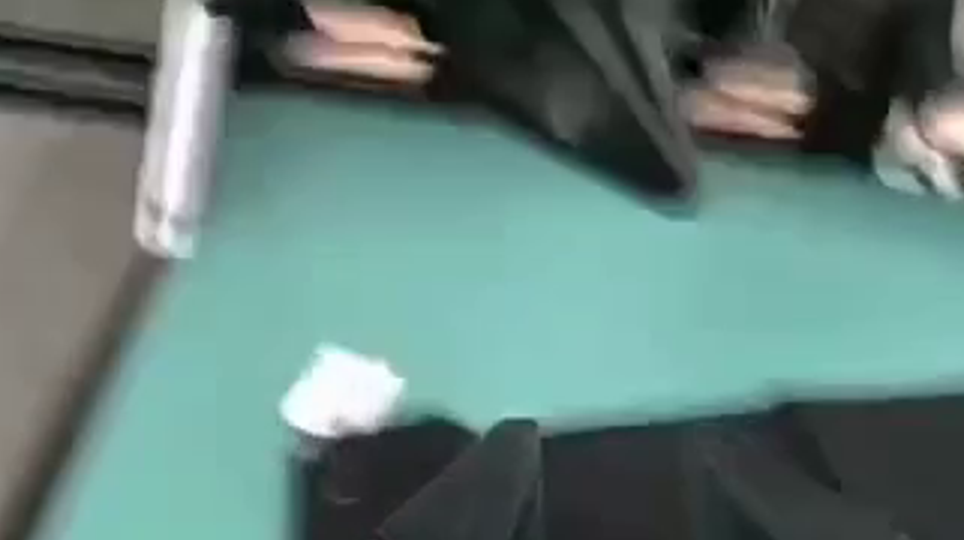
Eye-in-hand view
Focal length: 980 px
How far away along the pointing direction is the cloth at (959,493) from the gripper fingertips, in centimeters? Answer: Roughly 26.3 cm ahead of the tips.
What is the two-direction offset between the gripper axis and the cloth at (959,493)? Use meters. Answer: Shift 0.178 m to the right and 0.168 m down.
